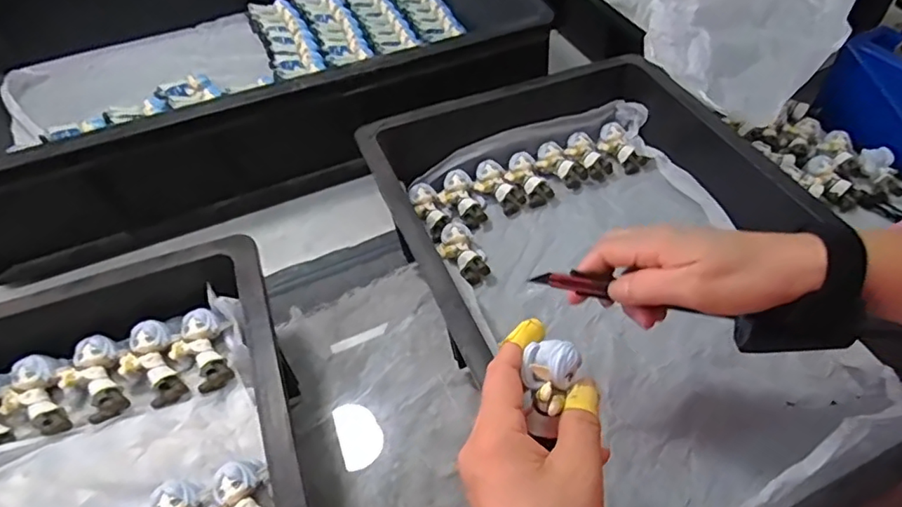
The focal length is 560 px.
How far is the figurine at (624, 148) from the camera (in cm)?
62.1
